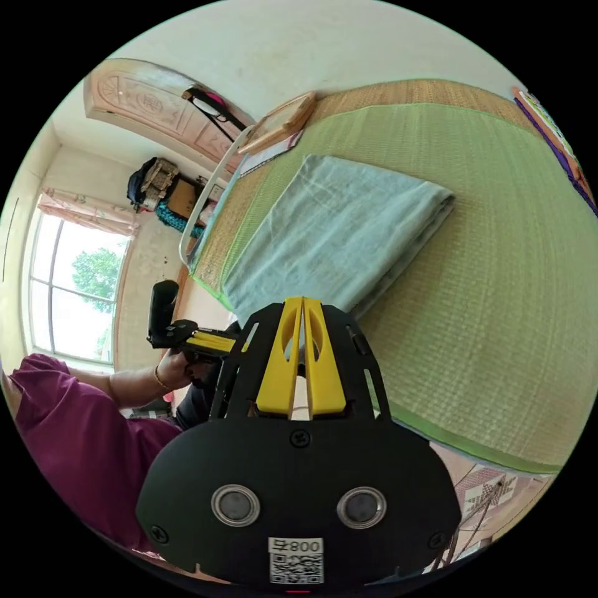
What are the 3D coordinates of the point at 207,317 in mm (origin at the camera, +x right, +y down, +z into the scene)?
(-1108, 159, 1889)

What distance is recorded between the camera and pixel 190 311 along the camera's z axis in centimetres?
228.5

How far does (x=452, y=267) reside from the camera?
17.7 centimetres

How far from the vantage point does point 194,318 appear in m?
2.13

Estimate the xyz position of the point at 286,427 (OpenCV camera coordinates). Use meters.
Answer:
(-0.005, 0.039, 0.048)

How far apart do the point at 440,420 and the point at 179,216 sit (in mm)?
2788

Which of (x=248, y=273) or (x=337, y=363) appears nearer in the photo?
(x=337, y=363)

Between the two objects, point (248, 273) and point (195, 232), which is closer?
point (248, 273)

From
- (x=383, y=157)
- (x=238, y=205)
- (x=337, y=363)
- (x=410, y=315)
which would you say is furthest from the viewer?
(x=238, y=205)

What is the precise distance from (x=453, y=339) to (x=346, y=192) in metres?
0.31

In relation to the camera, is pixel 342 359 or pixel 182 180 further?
pixel 182 180

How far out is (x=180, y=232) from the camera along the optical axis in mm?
2266

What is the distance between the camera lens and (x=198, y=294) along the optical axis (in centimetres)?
221.8

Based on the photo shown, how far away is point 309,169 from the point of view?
372 mm

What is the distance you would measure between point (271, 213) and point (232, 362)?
16.84 inches

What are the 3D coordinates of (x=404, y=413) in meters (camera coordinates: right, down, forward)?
(0.130, 0.137, 0.172)

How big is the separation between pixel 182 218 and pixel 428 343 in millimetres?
2741

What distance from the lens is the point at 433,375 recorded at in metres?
0.17

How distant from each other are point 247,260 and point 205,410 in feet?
1.31

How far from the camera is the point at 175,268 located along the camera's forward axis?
2.49 metres

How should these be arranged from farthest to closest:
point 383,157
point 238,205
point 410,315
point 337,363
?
point 238,205, point 383,157, point 410,315, point 337,363

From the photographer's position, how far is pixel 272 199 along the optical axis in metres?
0.48

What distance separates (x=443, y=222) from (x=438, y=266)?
7.6cm
